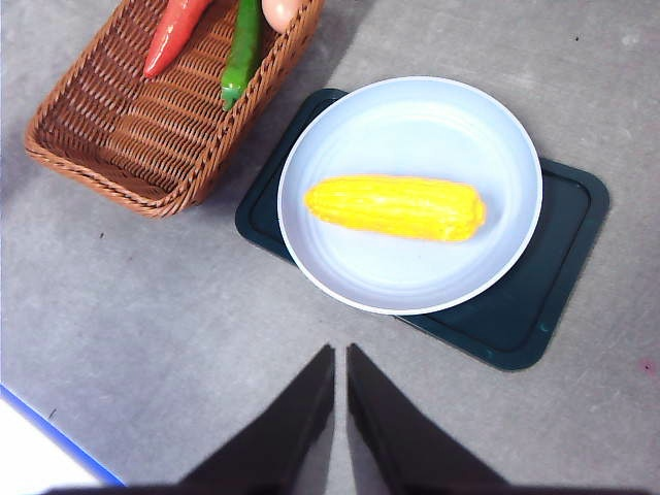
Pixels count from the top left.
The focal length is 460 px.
Q1. How far are the point at (89, 283) and the point at (549, 116) from each other (millimetres)?
A1. ~421 mm

Q2. The point at (89, 283) and the point at (496, 122): which one is nearer to the camera?
A2. the point at (496, 122)

Q3. How far back from the lens is the point at (549, 116) (millimetres)?
A3. ~384 mm

Q4. Give the depth of the point at (107, 289) relative to the camera. [millimetres]
A4. ~412 mm

